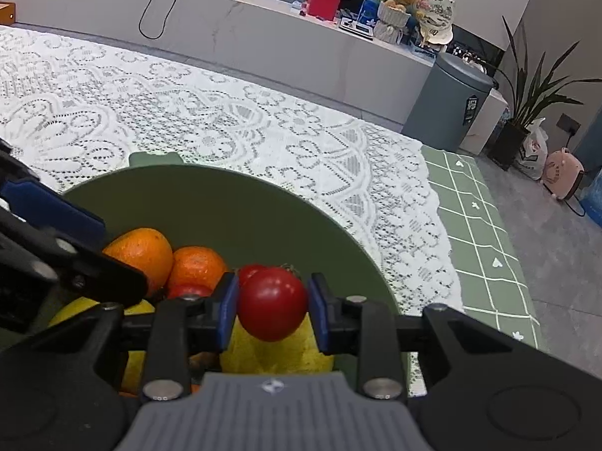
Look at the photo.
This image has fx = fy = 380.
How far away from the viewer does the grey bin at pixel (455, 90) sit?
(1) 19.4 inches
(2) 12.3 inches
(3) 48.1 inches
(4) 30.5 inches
(3)
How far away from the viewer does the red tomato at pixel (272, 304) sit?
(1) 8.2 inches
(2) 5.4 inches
(2)
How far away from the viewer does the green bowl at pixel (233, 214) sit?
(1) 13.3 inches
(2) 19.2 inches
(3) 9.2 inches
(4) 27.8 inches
(3)
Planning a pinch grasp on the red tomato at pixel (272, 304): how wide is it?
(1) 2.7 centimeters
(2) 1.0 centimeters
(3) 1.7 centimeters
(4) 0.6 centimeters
(1)
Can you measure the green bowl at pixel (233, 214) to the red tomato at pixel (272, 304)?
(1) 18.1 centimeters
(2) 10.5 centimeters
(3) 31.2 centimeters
(2)
